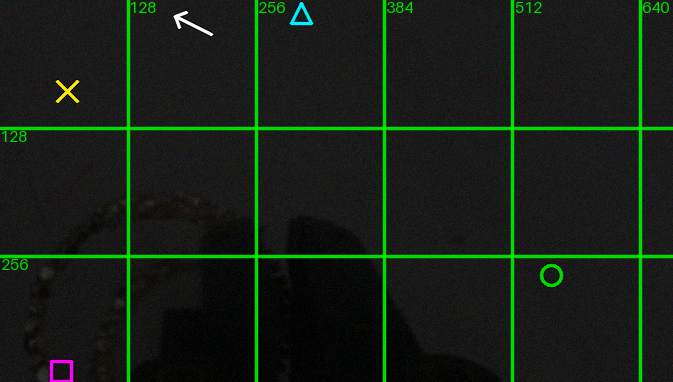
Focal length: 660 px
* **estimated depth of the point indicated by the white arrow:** 16 cm
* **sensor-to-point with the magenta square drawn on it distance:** 12 cm
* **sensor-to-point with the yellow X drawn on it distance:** 15 cm
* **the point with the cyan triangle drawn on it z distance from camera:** 17 cm
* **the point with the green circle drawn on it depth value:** 15 cm
